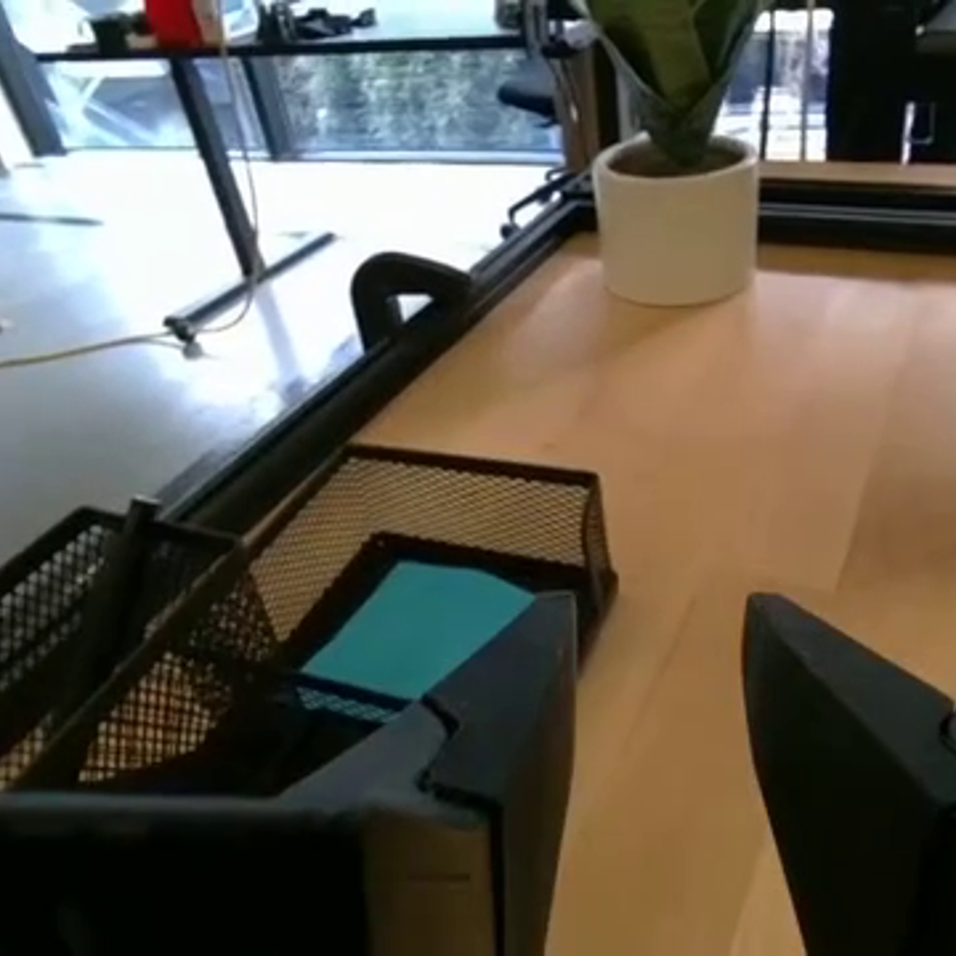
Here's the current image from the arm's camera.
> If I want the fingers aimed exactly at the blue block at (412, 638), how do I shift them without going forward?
Left 0.069 m; down 0.093 m.
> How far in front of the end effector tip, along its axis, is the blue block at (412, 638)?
Approx. 0.161 m.
